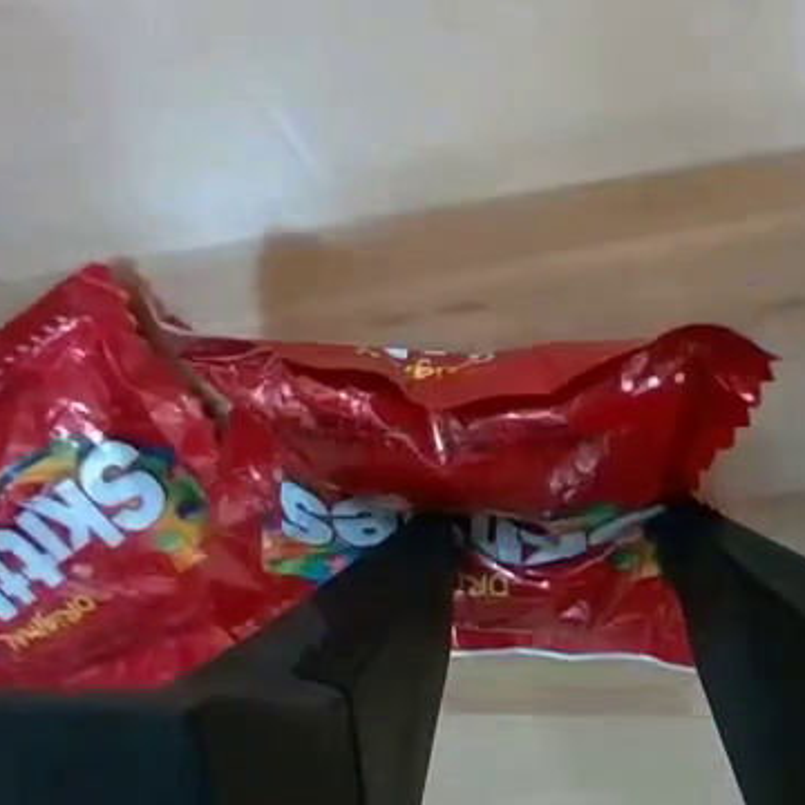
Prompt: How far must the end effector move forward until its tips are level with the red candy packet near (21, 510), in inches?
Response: 0.3

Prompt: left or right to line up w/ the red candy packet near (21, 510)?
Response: left

